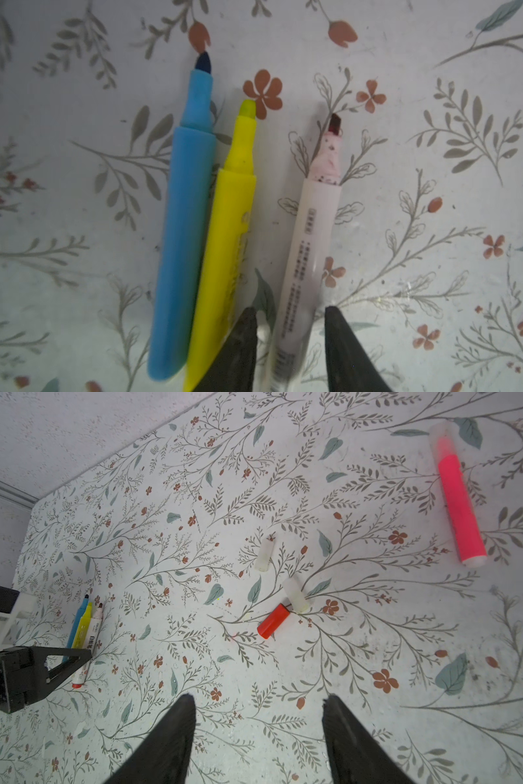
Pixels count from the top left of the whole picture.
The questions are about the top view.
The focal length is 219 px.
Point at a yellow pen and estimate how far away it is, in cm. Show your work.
Position in the image: (228, 237)
Endpoints: (206, 244), (241, 250)
Apparent size = √((241 - 206)² + (250 - 244)²) = 36 px
Physical size ≈ 1.3 cm
Distance = focal length · physical size / apparent size = 219 · 1.3 / 36 = 7.9 cm
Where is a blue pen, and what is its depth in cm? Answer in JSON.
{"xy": [188, 237], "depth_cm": 8.2}
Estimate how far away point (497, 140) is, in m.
0.10
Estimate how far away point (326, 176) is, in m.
0.08
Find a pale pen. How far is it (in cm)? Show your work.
Position in the image: (312, 237)
Endpoints: (289, 250), (325, 258)
Apparent size = √((325 - 289)² + (258 - 250)²) = 37 px
Physical size ≈ 1.4 cm
Distance = focal length · physical size / apparent size = 219 · 1.4 / 37 = 8.3 cm
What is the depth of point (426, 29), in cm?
9.2
